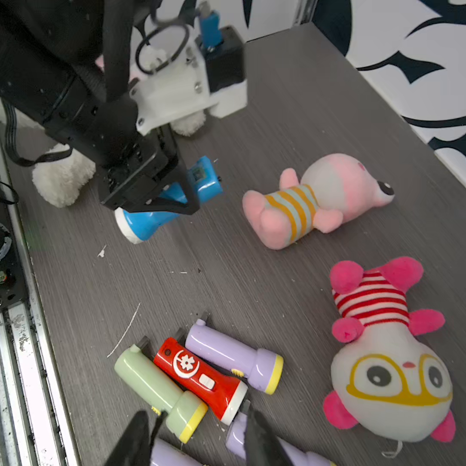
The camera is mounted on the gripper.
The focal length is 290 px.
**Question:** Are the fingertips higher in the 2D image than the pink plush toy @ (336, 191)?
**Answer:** no

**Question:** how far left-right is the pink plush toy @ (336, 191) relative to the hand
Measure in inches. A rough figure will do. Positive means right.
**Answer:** 7

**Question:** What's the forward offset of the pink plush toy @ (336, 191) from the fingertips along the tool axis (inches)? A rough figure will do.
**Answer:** 13

